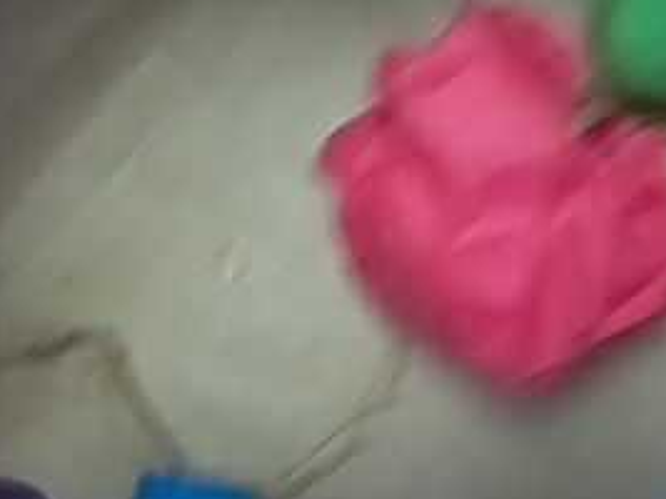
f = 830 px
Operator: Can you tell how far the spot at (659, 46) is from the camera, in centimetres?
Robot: Roughly 12.7 cm.
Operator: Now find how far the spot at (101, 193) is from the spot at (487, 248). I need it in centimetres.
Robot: Roughly 7.6 cm.
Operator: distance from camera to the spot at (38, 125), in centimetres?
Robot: Roughly 14.8 cm.
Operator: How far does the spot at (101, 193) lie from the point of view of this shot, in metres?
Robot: Roughly 0.150 m.
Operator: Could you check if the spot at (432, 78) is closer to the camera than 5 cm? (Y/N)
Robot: N.
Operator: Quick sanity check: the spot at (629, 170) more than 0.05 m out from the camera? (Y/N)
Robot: Y.
